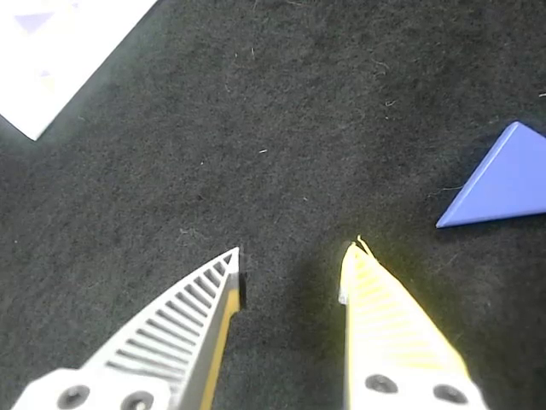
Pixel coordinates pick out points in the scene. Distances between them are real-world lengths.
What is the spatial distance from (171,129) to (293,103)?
0.175 ft

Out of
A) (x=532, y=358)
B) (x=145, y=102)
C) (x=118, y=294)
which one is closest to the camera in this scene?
(x=532, y=358)

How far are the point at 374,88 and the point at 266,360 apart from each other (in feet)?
0.37

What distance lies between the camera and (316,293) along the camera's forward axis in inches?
5.58

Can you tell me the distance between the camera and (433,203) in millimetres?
144

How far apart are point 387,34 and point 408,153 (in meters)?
0.05

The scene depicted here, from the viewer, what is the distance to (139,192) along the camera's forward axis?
0.531 ft

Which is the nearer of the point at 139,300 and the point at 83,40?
the point at 139,300

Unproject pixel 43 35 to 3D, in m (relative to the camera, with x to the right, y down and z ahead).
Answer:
(-0.107, -0.080, 0.189)

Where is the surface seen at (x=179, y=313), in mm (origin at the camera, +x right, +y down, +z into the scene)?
(-21, 28, 98)

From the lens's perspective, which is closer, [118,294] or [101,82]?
[118,294]

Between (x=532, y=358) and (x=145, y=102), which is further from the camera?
(x=145, y=102)

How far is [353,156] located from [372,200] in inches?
0.74

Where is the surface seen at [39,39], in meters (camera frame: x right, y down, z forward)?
(-0.109, -0.078, 0.189)

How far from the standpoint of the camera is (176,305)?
0.10m

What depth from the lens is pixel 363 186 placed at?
149 millimetres

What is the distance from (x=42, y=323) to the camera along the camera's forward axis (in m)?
0.15

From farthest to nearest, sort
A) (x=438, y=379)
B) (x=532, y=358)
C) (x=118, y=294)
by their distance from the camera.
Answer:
1. (x=118, y=294)
2. (x=532, y=358)
3. (x=438, y=379)

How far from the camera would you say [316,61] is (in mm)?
166

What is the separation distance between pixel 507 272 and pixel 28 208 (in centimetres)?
18.9

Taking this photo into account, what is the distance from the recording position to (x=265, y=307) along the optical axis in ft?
0.47

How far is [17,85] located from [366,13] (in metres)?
0.16

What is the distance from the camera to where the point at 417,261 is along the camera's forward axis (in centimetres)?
13.9
